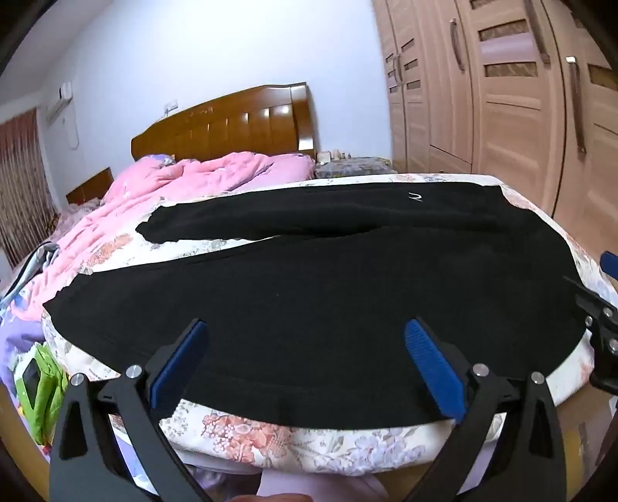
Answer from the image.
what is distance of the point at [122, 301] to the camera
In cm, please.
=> 27.6
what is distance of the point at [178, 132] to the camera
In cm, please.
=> 166.5
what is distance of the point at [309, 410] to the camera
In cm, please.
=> 14.7
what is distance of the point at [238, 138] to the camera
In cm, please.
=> 163.1
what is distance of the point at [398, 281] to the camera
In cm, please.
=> 23.0
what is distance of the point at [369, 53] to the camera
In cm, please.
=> 128.5
